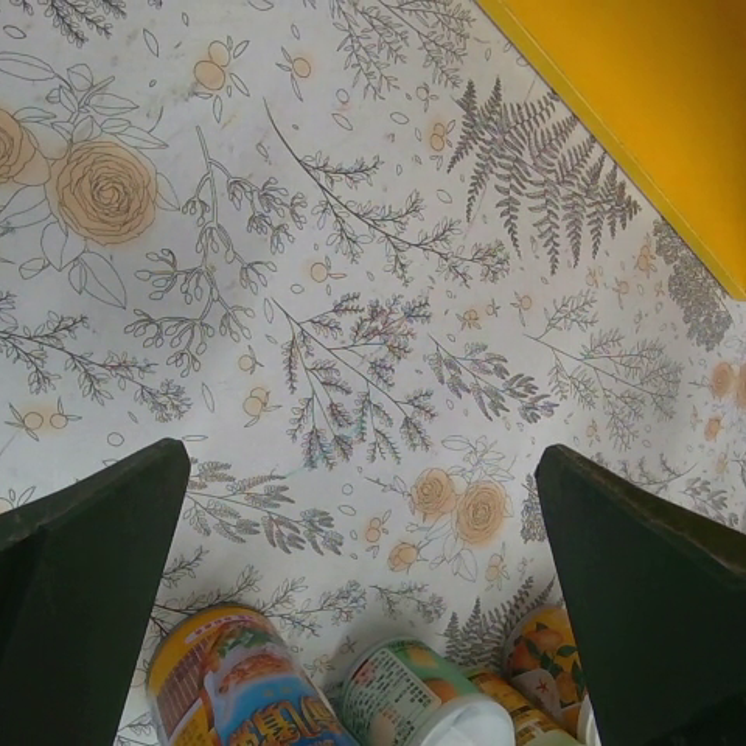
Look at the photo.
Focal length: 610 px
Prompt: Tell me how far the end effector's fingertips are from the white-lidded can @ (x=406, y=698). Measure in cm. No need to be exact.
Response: That's about 20cm.

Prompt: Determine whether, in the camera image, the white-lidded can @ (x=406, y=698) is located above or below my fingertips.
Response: The white-lidded can @ (x=406, y=698) appears below the fingertips in the camera image.

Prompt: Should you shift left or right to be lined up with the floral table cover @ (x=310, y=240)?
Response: From what I can see, left.

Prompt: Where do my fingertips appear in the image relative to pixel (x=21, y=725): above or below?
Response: In the image, the fingertips are above pixel (x=21, y=725).

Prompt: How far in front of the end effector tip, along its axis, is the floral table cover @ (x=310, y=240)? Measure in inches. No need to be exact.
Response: 6in in the pointing direction.

